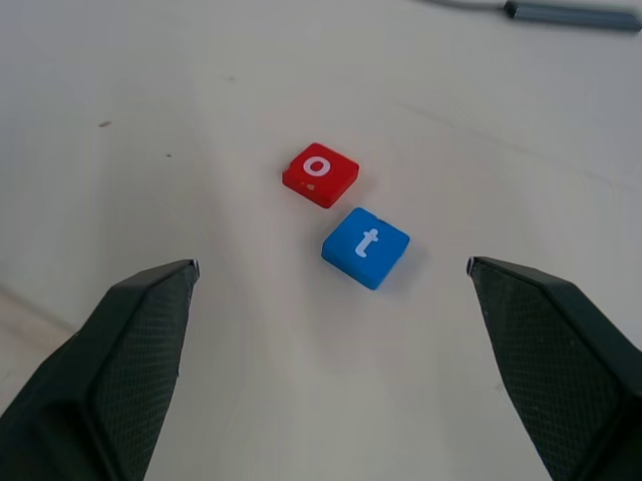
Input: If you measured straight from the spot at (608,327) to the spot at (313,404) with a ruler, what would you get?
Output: about 111 mm
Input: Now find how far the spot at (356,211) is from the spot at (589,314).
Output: about 150 mm
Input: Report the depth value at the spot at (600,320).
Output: about 67 mm
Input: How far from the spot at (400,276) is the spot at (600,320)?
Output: about 125 mm
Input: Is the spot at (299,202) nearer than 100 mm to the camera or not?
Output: no
